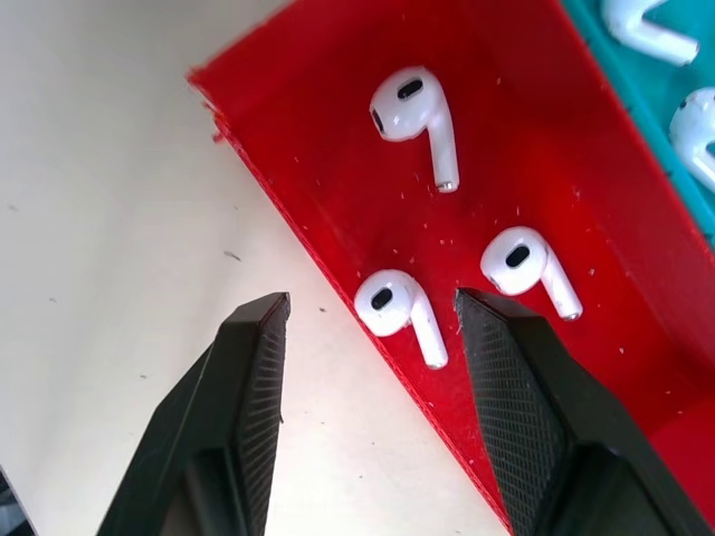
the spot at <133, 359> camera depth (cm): 13.1
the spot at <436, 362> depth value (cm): 11.8
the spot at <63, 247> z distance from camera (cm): 12.8
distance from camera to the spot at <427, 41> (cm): 11.8
